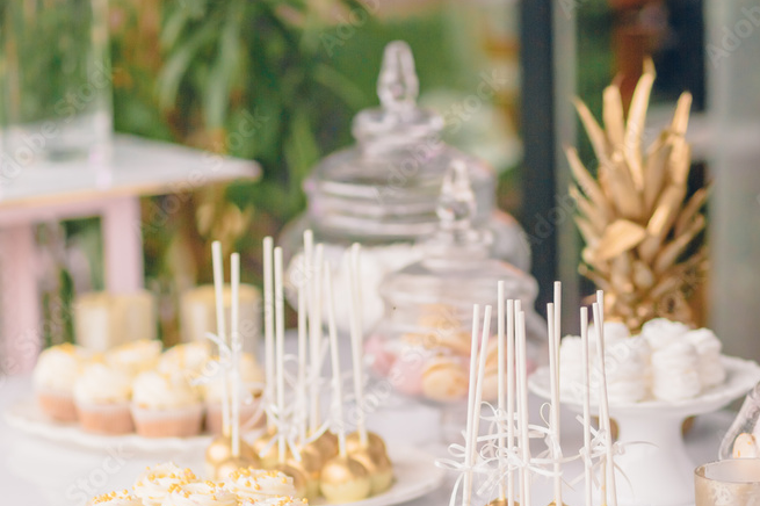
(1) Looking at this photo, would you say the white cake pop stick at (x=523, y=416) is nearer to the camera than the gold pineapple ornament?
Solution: Yes
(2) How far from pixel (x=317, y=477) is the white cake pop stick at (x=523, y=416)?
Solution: Approximately 0.28 m
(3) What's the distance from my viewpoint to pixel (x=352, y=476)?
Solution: Approximately 1.76 m
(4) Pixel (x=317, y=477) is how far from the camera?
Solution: Approximately 1.77 m
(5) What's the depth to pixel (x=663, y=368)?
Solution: Approximately 1.78 m
